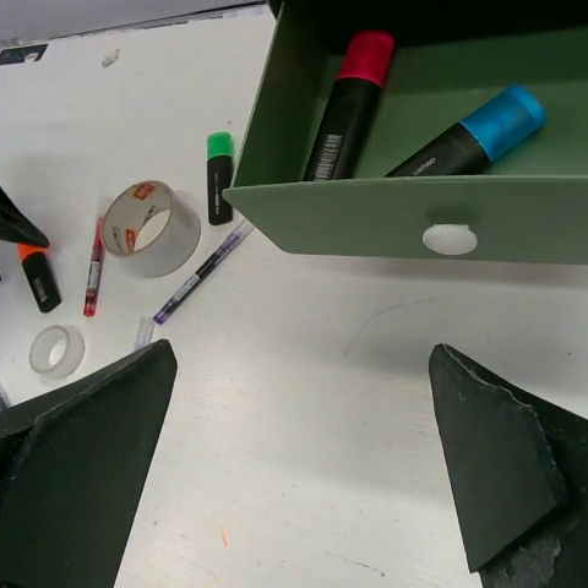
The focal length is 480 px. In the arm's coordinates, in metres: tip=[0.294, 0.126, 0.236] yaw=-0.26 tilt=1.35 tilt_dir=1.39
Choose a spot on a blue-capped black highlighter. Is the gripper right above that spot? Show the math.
Blue-capped black highlighter: pixel (468, 141)
Where the gripper would land: (416, 452)
Offset right in the picture ≈ 0.061 m
Offset up in the picture ≈ 0.114 m
Picture right, in the arm's axes = (cos(yaw), sin(yaw)) = (cos(-0.26), sin(-0.26)) = (0.966, -0.257)
Picture up, in the arm's axes = (-sin(yaw), cos(yaw)) = (0.257, 0.966)
Move = offset right × picture right + offset up × picture up = 0.061 × (0.966, -0.257) + 0.114 × (0.257, 0.966) = (0.088, 0.094) m
New position = tip + move = (0.294, 0.126) + (0.088, 0.094) = (0.382, 0.220) m
Distance to move = √(0.088² + 0.094²) = 0.129 m
Lined up (within 0.02 m)? 0.129 ≥ 0.02, so no
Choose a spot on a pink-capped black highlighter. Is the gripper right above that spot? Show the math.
Pink-capped black highlighter: pixel (350, 104)
Where the gripper would land: (416, 452)
Offset right in the picture ≈ 0.005 m, after correcting for the viewing angle (in raw pixels, the point is left of the landing spot)
Offset up in the picture ≈ 0.157 m
Picture right, in the arm's axes = (cos(yaw), sin(yaw)) = (cos(-0.26), sin(-0.26)) = (0.966, -0.257)
Picture up, in the arm's axes = (-sin(yaw), cos(yaw)) = (0.257, 0.966)
Move = offset right × picture right + offset up × picture up = 0.005 × (0.966, -0.257) + 0.157 × (0.257, 0.966) = (0.045, 0.150) m
New position = tip + move = (0.294, 0.126) + (0.045, 0.150) = (0.339, 0.276) m
Distance to move = √(0.045² + 0.150²) = 0.157 m
Lined up (within 0.02 m)? 0.157 ≥ 0.02, so no
